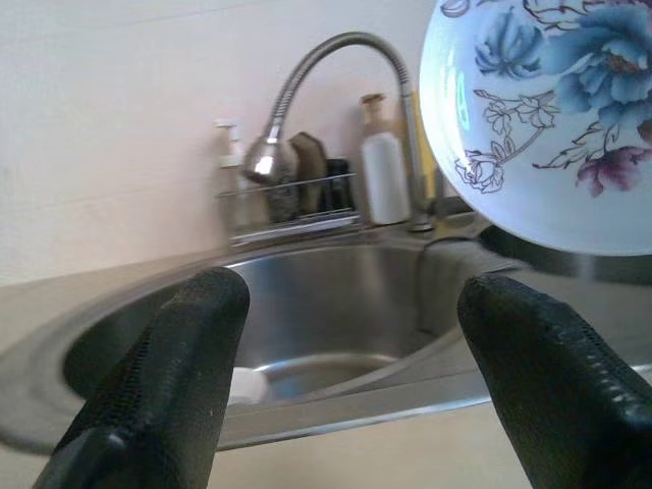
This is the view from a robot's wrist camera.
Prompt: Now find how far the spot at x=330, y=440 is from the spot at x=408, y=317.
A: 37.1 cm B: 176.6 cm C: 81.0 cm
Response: A

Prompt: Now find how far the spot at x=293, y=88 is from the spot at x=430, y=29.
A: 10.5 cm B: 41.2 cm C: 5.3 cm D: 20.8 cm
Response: D

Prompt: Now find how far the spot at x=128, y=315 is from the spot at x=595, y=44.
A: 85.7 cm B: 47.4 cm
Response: B

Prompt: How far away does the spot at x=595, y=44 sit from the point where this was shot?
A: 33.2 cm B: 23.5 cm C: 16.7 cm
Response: B

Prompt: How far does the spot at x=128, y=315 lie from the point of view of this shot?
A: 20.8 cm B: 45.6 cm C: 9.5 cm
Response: B

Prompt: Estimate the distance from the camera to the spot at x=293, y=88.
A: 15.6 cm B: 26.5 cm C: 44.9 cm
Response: C

